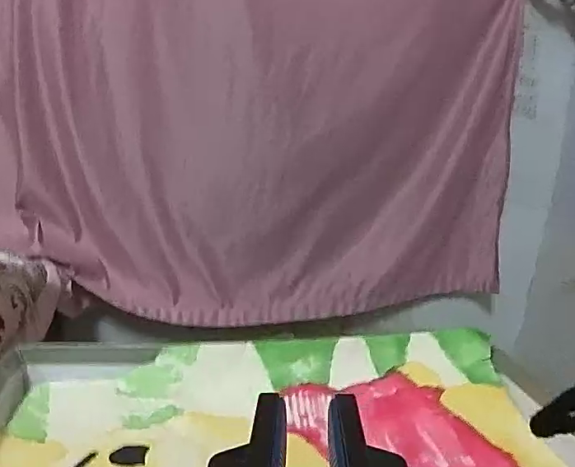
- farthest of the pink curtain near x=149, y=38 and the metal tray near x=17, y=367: the pink curtain
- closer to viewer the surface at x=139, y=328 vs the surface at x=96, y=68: the surface at x=96, y=68
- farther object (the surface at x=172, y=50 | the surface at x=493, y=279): the surface at x=493, y=279
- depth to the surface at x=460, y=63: 1.23 metres
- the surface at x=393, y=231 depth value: 1.31 metres
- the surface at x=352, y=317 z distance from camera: 1.41 metres
